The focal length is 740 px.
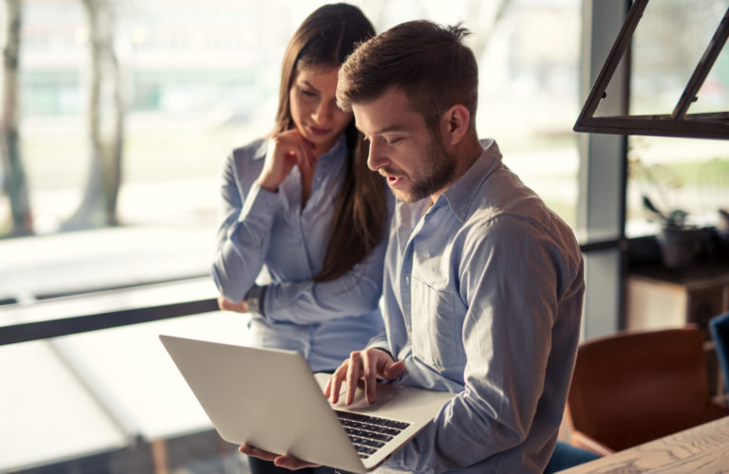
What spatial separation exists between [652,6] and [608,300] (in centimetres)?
151

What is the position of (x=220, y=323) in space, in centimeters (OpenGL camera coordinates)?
(-62, -38, -319)

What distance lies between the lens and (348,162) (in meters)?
1.87

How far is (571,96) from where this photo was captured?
388cm

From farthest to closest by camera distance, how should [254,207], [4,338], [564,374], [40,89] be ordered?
[40,89]
[4,338]
[254,207]
[564,374]

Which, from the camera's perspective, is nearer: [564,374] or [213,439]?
[564,374]

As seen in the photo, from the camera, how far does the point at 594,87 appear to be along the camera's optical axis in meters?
1.33

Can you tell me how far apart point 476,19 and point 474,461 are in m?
2.79

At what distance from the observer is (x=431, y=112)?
1.34 m

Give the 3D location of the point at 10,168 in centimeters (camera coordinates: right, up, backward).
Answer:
(-132, 26, -275)

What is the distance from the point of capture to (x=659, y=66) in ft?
13.0

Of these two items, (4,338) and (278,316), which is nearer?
(278,316)

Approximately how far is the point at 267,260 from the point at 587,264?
253 cm

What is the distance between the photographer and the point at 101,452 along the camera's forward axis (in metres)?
2.99

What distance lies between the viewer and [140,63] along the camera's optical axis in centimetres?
293

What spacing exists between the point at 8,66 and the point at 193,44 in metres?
0.71

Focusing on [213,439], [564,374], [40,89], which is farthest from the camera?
[213,439]

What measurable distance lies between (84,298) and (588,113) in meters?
2.14

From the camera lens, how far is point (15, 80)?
271 centimetres

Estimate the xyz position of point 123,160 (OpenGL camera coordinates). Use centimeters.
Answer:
(-97, 31, -296)

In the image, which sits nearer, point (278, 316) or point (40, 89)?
point (278, 316)

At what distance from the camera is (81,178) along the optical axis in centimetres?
289

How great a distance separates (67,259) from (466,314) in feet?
6.73
